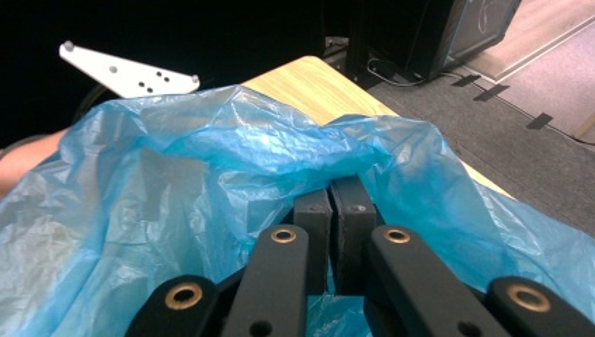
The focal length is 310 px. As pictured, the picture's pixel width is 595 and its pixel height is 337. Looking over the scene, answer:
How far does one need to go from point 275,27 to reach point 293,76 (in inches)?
20.47

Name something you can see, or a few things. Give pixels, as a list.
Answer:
- crinkled bag (195,174)

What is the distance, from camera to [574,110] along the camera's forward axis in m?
1.44

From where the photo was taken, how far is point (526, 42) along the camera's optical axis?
179.9cm

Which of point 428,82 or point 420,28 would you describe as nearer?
point 420,28

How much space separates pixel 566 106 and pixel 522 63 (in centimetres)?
35.7

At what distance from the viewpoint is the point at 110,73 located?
22.2cm

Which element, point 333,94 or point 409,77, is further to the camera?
point 409,77

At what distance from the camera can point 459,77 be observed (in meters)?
1.62

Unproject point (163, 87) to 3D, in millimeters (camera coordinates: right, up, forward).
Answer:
(-106, 64, 242)

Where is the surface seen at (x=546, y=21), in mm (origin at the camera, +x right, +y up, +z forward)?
(1595, 935, 1936)

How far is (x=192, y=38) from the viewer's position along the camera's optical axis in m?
0.88

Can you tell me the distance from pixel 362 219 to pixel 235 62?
1.02m

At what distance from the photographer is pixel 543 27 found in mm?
1891

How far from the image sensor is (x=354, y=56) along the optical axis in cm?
155.1

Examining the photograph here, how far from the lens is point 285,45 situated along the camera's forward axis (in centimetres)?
108.4

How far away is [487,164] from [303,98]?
1063 mm

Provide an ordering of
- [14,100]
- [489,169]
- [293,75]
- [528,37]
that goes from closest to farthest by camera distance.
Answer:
[293,75] → [14,100] → [489,169] → [528,37]
